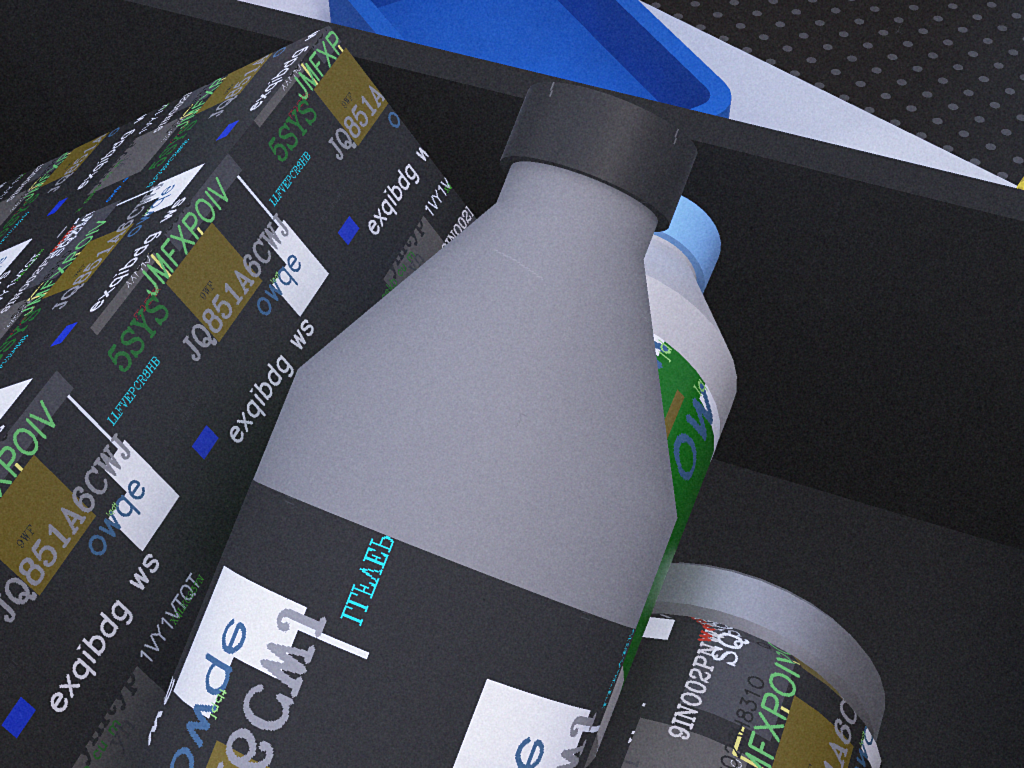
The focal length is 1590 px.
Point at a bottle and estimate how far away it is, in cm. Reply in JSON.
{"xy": [458, 488], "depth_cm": 22.5}
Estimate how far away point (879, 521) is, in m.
0.460
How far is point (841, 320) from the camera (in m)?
0.417
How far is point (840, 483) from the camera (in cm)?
46.2
